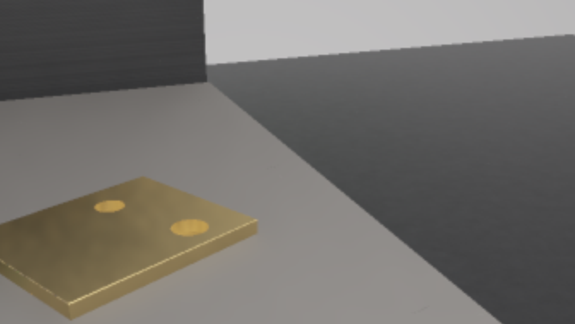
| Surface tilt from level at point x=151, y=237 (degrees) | 0° |
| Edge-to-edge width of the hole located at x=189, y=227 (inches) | 1 in |
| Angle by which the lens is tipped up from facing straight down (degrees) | 70° |
